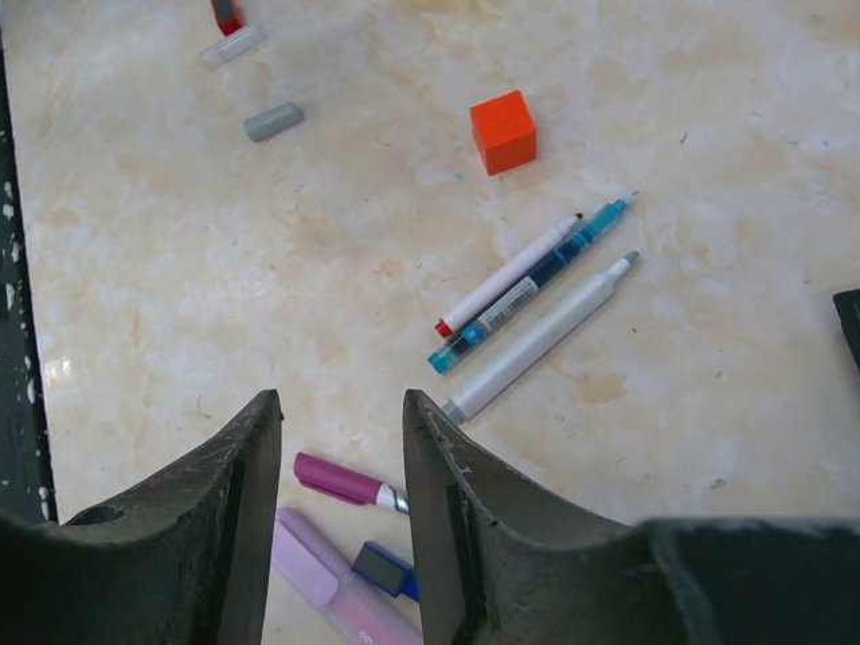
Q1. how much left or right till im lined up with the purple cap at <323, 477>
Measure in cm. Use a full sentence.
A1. The left-right offset of the purple cap at <323, 477> with respect to the end effector is 1.2 centimeters to the left.

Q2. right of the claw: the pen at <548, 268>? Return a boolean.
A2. true

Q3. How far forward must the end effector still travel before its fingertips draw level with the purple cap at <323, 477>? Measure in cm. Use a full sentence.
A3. The axial distance from the jaws to the purple cap at <323, 477> is 3.7 centimeters.

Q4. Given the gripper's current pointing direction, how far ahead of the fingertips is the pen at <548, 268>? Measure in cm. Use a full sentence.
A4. Along where the gripper points, the separation between its tips and the pen at <548, 268> is 11.0 centimeters.

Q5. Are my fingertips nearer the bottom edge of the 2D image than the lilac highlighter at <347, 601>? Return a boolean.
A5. False.

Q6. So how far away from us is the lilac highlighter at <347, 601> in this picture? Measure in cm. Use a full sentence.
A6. From the viewpoint of this photo, the lilac highlighter at <347, 601> is 24.1 centimeters away.

